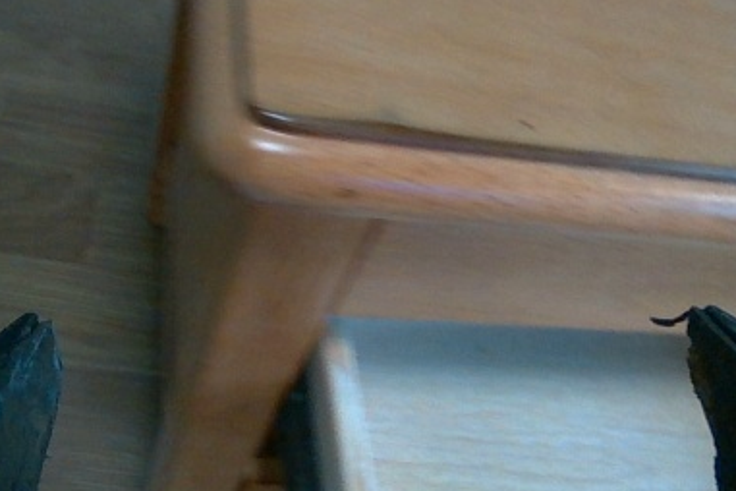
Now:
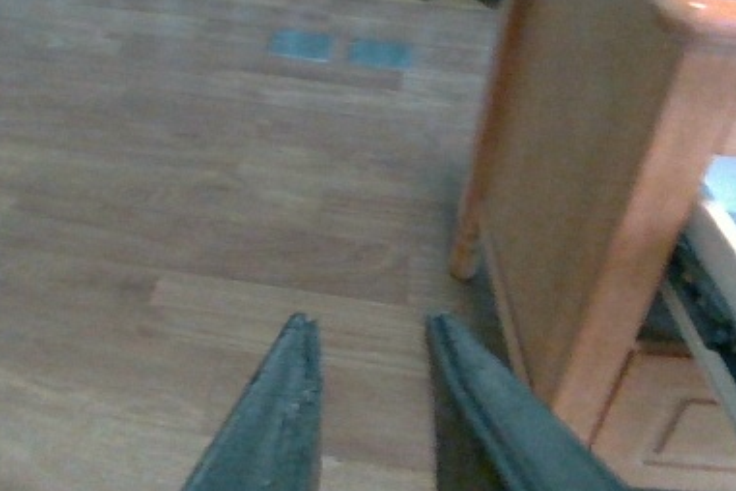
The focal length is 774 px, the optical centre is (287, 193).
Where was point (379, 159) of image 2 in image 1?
[89, 49]
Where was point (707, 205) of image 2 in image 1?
[326, 362]
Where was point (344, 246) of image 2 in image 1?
[18, 176]
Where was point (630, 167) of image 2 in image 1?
[207, 314]
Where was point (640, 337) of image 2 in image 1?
[265, 460]
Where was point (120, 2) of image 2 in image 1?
out of view
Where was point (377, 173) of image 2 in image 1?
[82, 68]
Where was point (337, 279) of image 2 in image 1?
out of view
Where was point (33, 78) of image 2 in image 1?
out of view
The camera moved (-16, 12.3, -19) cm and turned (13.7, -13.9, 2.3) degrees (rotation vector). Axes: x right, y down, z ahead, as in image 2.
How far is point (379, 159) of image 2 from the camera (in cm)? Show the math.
In image 1: (89, 49)
Lens distortion: small
Corrected for the turn = (89, 49) rotated by (-13.7, 13.9, -2.3) degrees = (281, 242)
Parallax in x = 281 - 379 = -98 px
Pixels from centre = 281 - 287 = -6 px
Depth = (focal length × move right - pixels from centre × move ahead) / parallax = (774 × (-16) - (-6) × (-19)) / (-98) = (-12384 - 114) / (-98) = -12498 / (-98) = 127.5 cm
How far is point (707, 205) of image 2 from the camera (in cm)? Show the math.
In image 1: (326, 362)
Lens distortion: small
Corrected for the turn = (326, 362) rotated by (-13.7, 13.9, -2.3) degrees = (546, 579)
Parallax in y = 579 - 205 = 374 px
Pixels from centre = 579 - 193 = 386 px
Depth = (focal length × move down - pixels from centre × move ahead) / parallax = (774 × 12.3 - 386 × (-19)) / 374 = (9520.2 - (-7334)) / 374 = 16854.2 / 374 = 45.1 cm
